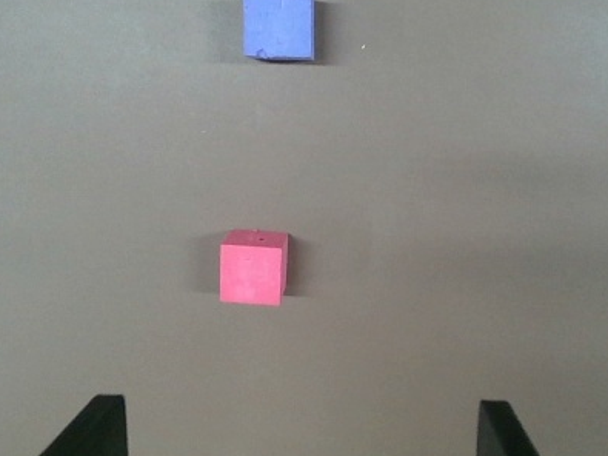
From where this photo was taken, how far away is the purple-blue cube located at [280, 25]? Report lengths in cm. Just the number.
53.1
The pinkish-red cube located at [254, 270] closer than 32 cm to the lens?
No
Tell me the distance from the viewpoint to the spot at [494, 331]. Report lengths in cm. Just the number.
64.6
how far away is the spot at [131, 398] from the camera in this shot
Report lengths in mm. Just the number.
693
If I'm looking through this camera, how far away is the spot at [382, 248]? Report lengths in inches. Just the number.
24.9
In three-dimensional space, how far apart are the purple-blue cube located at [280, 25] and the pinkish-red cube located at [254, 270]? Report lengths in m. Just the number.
0.231
